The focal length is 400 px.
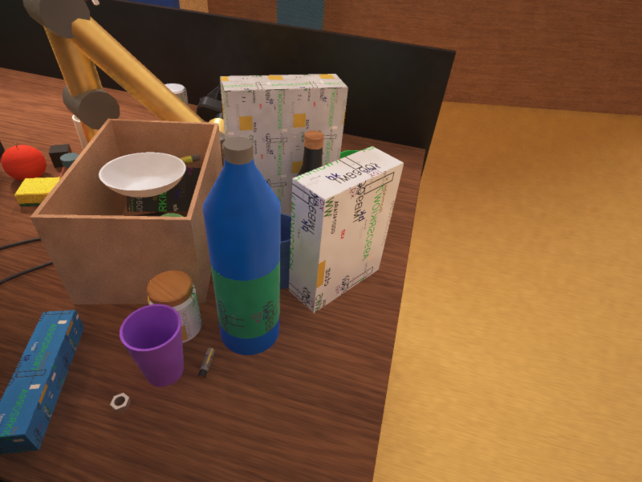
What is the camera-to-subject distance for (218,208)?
1.391ft

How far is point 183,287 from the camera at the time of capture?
537 mm

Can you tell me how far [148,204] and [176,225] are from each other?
212 millimetres

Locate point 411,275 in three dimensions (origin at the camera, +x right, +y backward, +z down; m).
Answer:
(0.446, -1.970, 0.169)

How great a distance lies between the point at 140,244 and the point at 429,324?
1.442 meters

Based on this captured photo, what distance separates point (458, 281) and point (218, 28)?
151.6 centimetres

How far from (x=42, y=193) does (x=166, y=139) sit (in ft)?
0.884

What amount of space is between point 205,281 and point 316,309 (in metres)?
0.184

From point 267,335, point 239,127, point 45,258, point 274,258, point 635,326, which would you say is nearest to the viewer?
point 274,258

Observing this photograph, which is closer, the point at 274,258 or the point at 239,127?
the point at 274,258

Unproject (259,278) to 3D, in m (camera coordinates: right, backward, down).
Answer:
(-0.074, -0.481, 0.045)

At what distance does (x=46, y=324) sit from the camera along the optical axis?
0.540m

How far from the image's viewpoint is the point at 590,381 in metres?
1.585

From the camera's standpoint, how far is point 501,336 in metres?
1.721

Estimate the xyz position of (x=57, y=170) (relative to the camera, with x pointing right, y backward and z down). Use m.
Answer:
(-0.593, -0.896, -0.158)

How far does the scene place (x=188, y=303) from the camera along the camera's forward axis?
541 mm

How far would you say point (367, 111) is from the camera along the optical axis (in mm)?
1091

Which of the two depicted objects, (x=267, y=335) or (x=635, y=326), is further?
(x=635, y=326)

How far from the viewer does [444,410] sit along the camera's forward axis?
1.449 meters

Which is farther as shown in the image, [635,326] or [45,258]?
[635,326]

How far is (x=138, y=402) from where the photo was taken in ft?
1.675

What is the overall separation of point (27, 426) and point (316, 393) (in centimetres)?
33.3

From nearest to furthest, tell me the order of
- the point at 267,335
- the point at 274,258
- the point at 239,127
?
1. the point at 274,258
2. the point at 267,335
3. the point at 239,127
